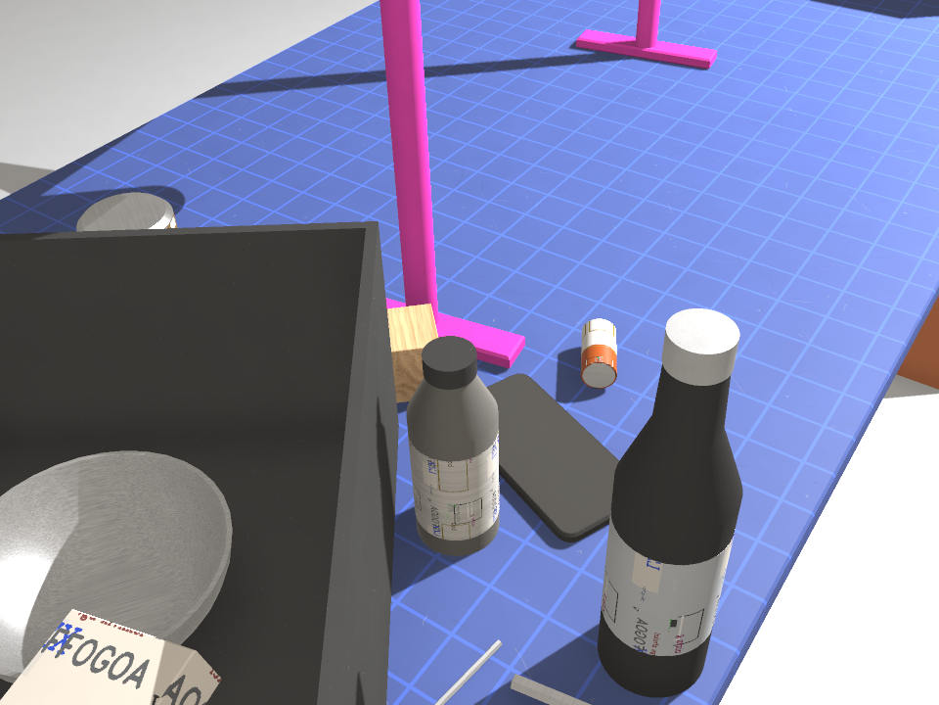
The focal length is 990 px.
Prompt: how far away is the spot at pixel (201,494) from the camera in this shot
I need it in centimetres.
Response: Estimated at 59.4 cm.

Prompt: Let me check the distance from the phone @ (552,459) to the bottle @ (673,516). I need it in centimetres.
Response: 21.9 cm or so.

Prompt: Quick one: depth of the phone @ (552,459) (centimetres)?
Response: I'd say 66.1 cm.

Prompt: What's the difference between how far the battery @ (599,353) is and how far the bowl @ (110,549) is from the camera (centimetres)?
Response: 10.3 cm.

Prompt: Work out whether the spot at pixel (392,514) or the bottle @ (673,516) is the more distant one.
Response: I think the spot at pixel (392,514).

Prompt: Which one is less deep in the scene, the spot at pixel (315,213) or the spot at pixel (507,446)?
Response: The nearer one is the spot at pixel (507,446).

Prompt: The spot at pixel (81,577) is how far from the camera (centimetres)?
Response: Its depth is about 59.8 cm.

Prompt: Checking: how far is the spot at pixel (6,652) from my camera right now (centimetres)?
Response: 54.1 cm.

